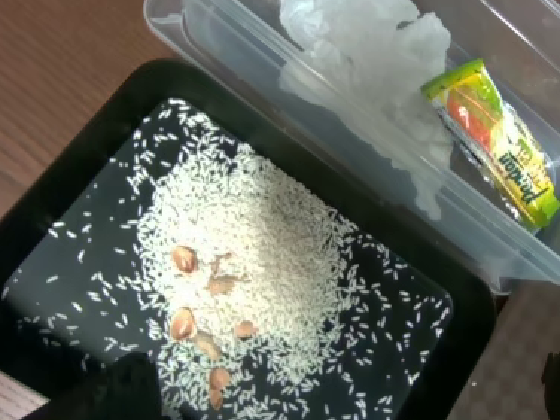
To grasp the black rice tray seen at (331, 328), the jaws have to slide left.
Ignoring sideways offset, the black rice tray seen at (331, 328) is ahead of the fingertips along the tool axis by 7 in.
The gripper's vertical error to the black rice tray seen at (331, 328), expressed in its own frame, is 6 in down.
